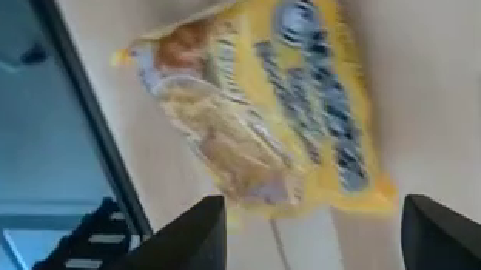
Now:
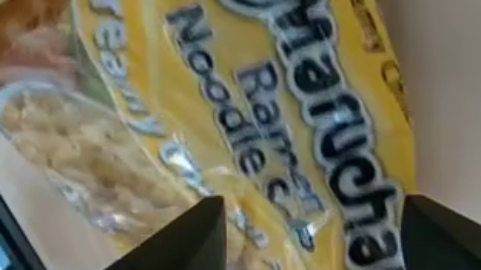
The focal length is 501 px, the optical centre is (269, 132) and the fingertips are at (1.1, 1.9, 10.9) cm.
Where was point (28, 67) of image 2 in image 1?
[180, 67]
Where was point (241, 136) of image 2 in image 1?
[286, 101]
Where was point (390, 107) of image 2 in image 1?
[357, 88]
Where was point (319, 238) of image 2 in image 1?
[323, 156]
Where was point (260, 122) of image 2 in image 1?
[295, 94]
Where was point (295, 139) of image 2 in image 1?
[312, 103]
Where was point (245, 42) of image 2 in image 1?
[290, 57]
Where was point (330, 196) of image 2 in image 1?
[329, 132]
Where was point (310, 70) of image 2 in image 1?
[320, 71]
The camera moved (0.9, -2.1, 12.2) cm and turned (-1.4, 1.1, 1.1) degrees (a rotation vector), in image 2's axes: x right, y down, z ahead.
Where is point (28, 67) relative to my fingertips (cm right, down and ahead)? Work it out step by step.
In image 1: (180, 67)
Lens distortion: small
Corrected for the turn = (180, 67) rotated by (1.4, -1.1, -1.1) degrees = (168, 56)
Shift in x = 168 - 28 = 140 px
Pixels from centre = 168 - 269 = -101 px
Depth = (focal length * move right - pixels from centre * move ahead) / shift = (501 * 0.9 - (-101) * 12.2) / 140 = (450.9 - (-1232.2)) / 140 = 1683.1 / 140 = 12.0 cm
Right of the camera = (x - centre x) * depth / focal length = (28 - 269) * 12.0 / 501 = -5.8 cm
Down from the camera = (y - centre y) * depth / focal length = (67 - 132) * 12.0 / 501 = -1.6 cm
Offset = (right, down, depth) - fingertips = (-5.8, -1.6, 12.0) - (1.1, 1.9, 10.9) = (-6.9, -3.5, 1.1) cm
Would the fingertips close on that exact spot? no
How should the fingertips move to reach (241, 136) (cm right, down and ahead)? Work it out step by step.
In image 1: (286, 101)
Lens distortion: small
Corrected for the turn = (286, 101) rotated by (1.4, -1.1, -1.1) degrees = (276, 88)
Shift in y = 88 - 136 = -48 px
Pixels from centre = 88 - 132 = -44 px
Depth = (focal length * move down - pixels from centre * move ahead) / shift = (501 * (-2.1) - (-44) * 12.2) / (-48) = (-1052.1 - (-536.8)) / (-48) = -515.3 / (-48) = 10.7 cm
Right of the camera = (x - centre x) * depth / focal length = (241 - 269) * 10.7 / 501 = -0.6 cm
Down from the camera = (y - centre y) * depth / focal length = (136 - 132) * 10.7 / 501 = 0.1 cm
Offset = (right, down, depth) - fingertips = (-0.6, 0.1, 10.7) - (1.1, 1.9, 10.9) = (-1.7, -1.8, -0.2) cm
Would the fingertips close on that exact spot? maybe
